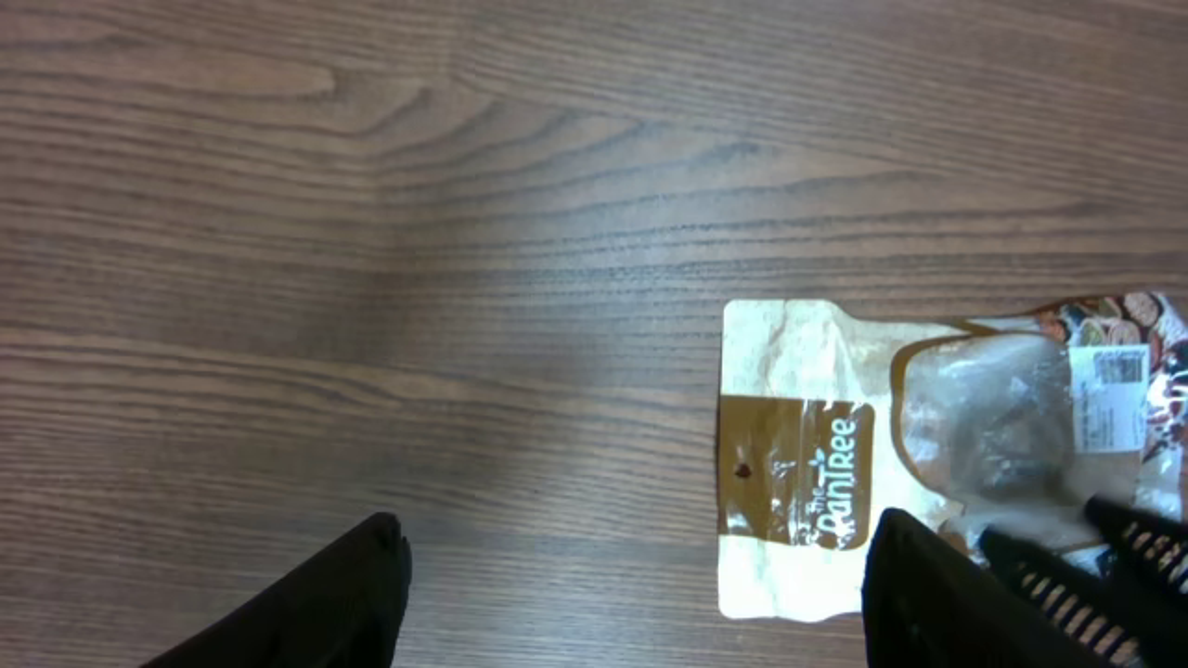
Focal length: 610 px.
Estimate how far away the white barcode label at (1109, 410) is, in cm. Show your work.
Physical size ~ 5.5 cm
Opposite edges: (1109, 347), (1109, 451)
Size in pixels = 451 - 347 = 104 px
Distance from the camera = focal length * physical size / size in pixels = 610 * 5.5 / 104 = 32.3 cm
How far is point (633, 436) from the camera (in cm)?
28.0
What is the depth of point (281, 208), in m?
0.25
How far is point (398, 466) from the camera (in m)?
0.27
